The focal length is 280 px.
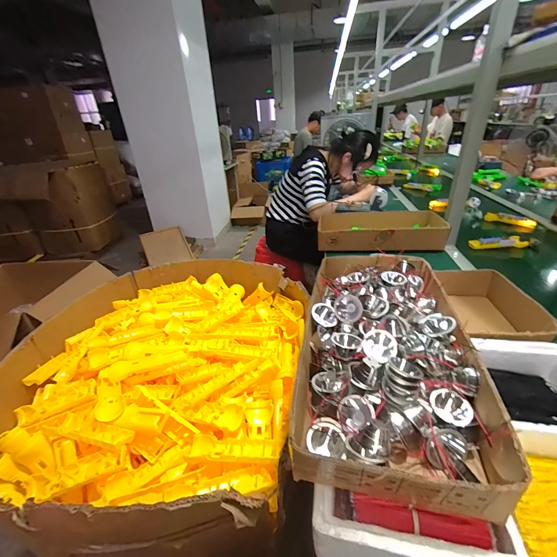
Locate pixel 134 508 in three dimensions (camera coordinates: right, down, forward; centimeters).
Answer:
(-17.0, 27.2, 33.5)

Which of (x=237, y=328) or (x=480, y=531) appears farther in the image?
(x=237, y=328)

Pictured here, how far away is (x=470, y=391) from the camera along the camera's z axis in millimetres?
353

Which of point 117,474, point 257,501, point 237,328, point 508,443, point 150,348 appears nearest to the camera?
point 508,443

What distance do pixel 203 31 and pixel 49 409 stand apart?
2.55 metres

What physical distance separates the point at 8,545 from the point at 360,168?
181.4 cm

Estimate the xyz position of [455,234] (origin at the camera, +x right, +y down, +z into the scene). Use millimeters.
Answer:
(578, -144, 928)

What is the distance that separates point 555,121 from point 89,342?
2.19 metres

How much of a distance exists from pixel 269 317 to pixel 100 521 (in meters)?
0.53

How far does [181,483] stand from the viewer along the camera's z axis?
0.42 meters

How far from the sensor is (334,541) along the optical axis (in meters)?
0.28

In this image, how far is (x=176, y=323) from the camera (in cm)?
71.9

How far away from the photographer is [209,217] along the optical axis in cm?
253.4

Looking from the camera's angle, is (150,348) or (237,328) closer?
(150,348)

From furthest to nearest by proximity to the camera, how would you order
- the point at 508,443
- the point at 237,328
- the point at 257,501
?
the point at 237,328
the point at 257,501
the point at 508,443

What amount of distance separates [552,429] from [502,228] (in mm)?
988

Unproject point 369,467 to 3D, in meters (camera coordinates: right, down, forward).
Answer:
(0.085, 0.177, 0.265)

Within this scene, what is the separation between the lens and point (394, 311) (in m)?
0.47

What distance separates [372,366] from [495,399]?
13.1 cm

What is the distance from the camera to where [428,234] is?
900 millimetres

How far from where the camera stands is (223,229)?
2.75 metres

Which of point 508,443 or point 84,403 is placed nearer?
point 508,443

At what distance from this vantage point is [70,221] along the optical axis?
2075 mm
